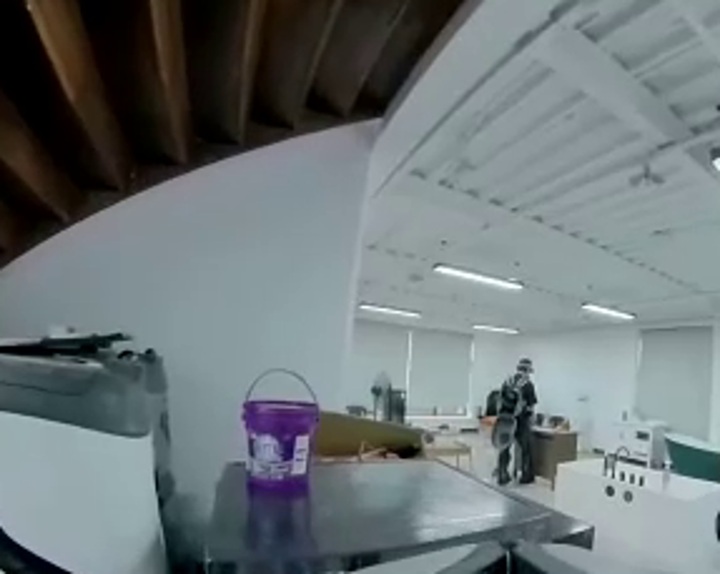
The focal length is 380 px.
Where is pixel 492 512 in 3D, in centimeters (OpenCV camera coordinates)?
(22.7, 42.6, 60.2)

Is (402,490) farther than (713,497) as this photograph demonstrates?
No

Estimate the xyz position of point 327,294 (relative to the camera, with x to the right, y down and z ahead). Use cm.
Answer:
(-17.1, 3.8, 207.1)

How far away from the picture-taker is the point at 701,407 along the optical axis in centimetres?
356.8

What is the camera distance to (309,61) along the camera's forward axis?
5.006 feet

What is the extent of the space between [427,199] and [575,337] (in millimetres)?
3815

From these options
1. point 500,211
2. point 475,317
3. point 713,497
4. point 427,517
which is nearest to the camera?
point 427,517

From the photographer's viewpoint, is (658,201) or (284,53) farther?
(658,201)

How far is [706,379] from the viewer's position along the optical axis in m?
3.603

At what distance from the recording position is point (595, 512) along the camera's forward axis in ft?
8.331

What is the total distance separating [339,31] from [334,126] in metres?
0.626

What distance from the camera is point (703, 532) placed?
1.637 m

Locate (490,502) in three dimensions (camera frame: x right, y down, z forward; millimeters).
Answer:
(242, 441, 660)

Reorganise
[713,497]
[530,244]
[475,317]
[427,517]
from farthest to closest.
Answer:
1. [475,317]
2. [530,244]
3. [713,497]
4. [427,517]

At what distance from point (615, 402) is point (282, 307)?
17.082ft

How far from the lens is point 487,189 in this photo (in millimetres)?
2947

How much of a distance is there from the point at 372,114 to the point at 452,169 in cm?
88.4

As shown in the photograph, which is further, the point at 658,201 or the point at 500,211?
the point at 500,211

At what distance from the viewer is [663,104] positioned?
1.520 meters

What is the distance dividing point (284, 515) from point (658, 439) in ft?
19.364

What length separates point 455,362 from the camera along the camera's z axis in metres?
5.602

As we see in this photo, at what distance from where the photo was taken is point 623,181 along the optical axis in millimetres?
2245

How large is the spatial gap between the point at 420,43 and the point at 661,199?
82.09 inches
